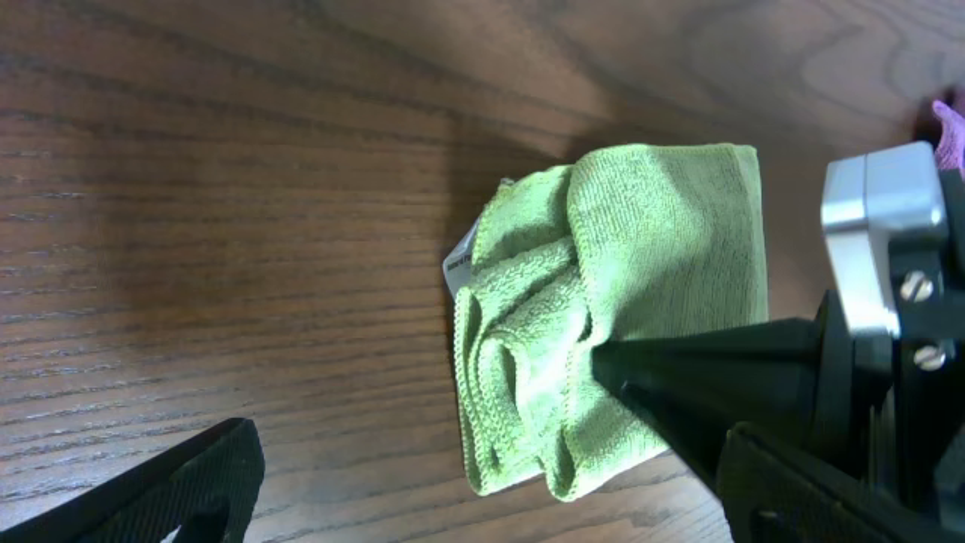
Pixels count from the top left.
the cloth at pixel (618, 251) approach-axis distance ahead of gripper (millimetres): 103
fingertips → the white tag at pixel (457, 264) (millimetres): 102
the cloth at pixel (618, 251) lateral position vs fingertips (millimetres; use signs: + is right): +52
